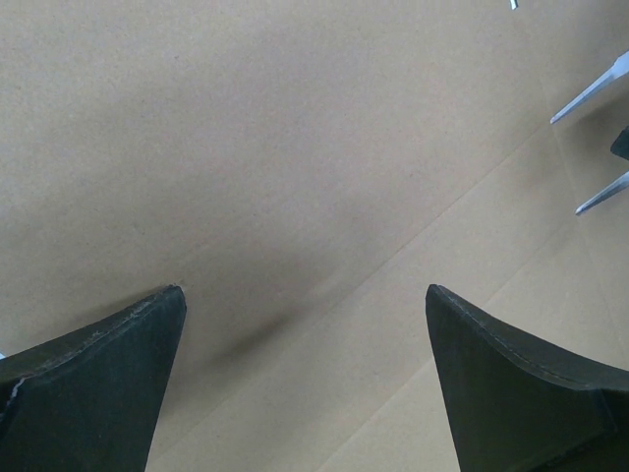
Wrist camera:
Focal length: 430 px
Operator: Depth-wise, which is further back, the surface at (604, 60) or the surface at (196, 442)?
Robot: surface at (604, 60)
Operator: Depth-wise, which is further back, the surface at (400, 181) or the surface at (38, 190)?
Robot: surface at (400, 181)
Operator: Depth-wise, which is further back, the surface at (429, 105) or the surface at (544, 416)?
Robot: surface at (429, 105)
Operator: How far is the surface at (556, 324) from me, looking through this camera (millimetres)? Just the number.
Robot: 255
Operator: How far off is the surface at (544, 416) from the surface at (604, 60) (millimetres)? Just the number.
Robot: 249
